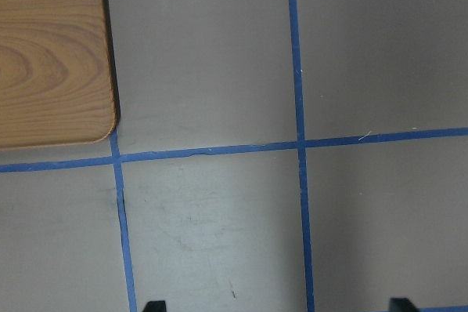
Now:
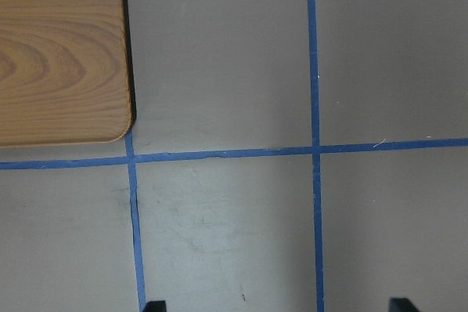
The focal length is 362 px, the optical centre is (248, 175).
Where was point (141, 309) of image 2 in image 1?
[131, 308]
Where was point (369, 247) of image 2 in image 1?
[357, 240]
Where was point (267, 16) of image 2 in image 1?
[248, 12]
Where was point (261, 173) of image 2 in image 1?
[247, 169]
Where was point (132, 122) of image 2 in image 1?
[116, 122]
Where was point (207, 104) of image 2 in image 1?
[191, 102]
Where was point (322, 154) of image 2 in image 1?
[307, 149]
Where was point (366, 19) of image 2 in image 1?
[348, 12]
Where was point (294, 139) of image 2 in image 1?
[279, 134]
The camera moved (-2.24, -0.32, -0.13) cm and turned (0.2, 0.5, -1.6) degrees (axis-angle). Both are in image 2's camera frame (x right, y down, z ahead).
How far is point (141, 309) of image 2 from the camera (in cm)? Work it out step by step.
In image 1: (131, 308)
Lens distortion: small
Corrected for the turn = (131, 308) rotated by (-0.2, -0.5, 1.6) degrees = (124, 306)
Parallax in x = 124 − 141 = -17 px
Pixels from centre = 124 − 248 = -124 px
Depth = (focal length × move right − pixels from centre × move ahead) / parallax = (362 × (-2.24) − (-124) × (-0.13)) / (-17) = (-810.88 − 16.12) / (-17) = -827 / (-17) = 48.6 cm
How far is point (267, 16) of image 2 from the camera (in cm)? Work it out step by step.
In image 1: (248, 12)
Lens distortion: small
Corrected for the turn = (248, 12) rotated by (-0.2, -0.5, 1.6) degrees = (249, 14)
Parallax in x = 249 − 267 = -18 px
Pixels from centre = 249 − 248 = 1 px
Depth = (focal length × move right − pixels from centre × move ahead) / parallax = (362 × (-2.24) − 1 × (-0.13)) / (-18) = (-810.88 − (-0.13)) / (-18) = -810.75 / (-18) = 45.0 cm
